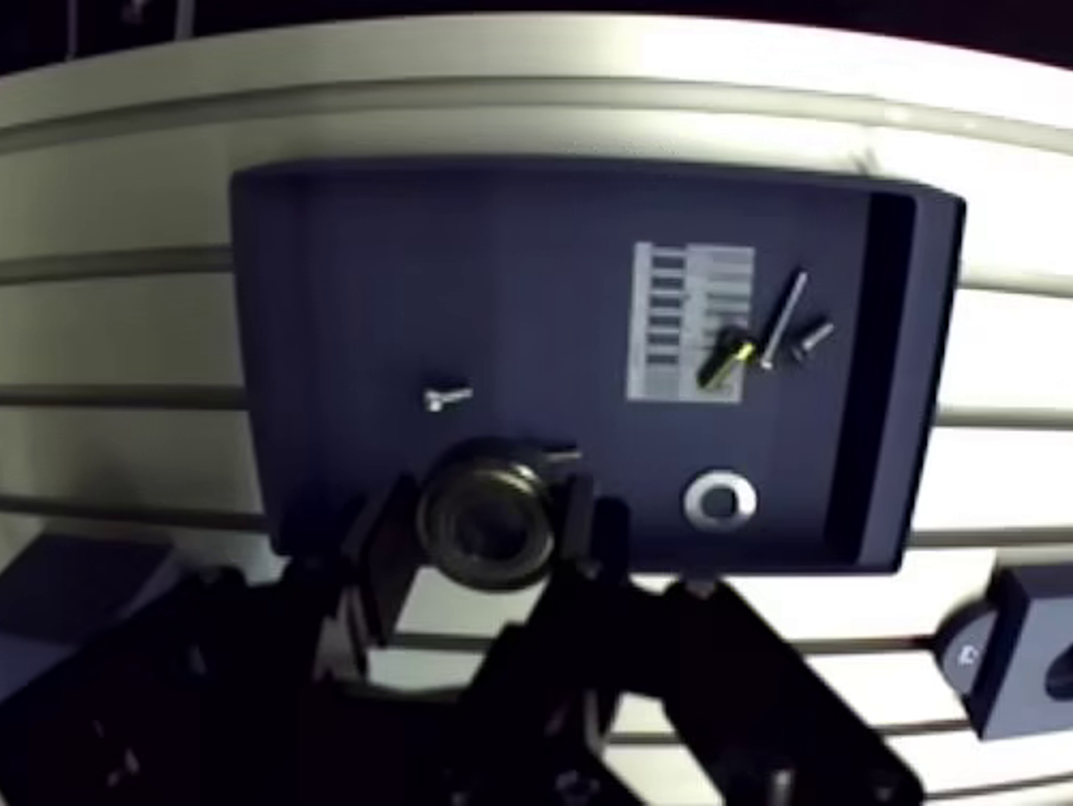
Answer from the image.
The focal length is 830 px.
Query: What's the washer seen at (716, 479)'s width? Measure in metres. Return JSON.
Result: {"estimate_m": 0.024}
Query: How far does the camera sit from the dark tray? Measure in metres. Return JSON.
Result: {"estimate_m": 0.240}
